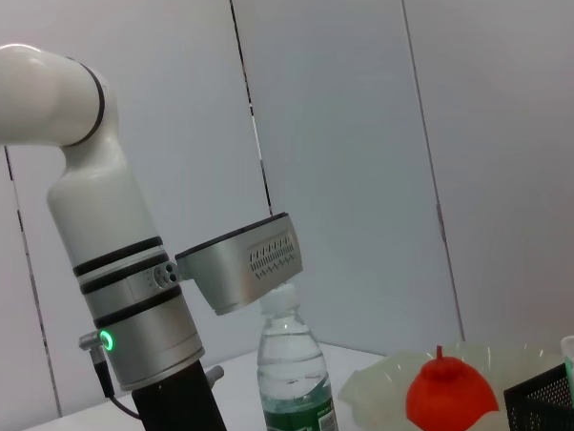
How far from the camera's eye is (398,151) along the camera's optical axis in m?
0.749

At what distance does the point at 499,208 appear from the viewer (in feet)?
2.075

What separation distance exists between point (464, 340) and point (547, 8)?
39.0 cm

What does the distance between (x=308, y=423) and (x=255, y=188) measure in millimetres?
615

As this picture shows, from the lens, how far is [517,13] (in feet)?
1.873

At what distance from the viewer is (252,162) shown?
1.038 m

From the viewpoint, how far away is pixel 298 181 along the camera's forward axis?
958 millimetres

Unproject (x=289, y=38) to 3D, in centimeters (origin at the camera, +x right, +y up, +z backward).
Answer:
(0.4, 27.7, -90.5)

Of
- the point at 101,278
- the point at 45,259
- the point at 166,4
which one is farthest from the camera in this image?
the point at 166,4

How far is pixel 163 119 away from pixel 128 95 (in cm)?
6.6

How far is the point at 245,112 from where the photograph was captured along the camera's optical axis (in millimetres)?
1036

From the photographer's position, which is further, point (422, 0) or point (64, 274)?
point (64, 274)

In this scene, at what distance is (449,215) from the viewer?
69.5 cm

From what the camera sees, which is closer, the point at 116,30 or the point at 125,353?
the point at 125,353

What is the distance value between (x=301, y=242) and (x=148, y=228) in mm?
606

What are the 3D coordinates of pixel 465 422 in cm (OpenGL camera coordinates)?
(15.8, -18.4, -51.6)

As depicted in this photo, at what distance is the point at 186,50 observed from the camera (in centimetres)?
98.8

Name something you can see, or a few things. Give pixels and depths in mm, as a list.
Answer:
- bottle [294, 374]: 472 mm
